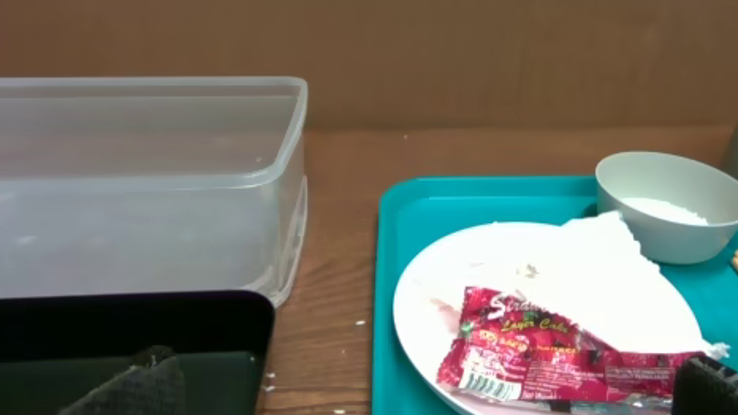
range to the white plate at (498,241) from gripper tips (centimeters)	29.4
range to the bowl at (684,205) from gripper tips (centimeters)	41.1
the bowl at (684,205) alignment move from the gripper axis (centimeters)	right 21.9, down 13.1
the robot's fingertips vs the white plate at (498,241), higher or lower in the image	lower
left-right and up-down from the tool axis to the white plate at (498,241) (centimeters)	right 5.0, down 12.9
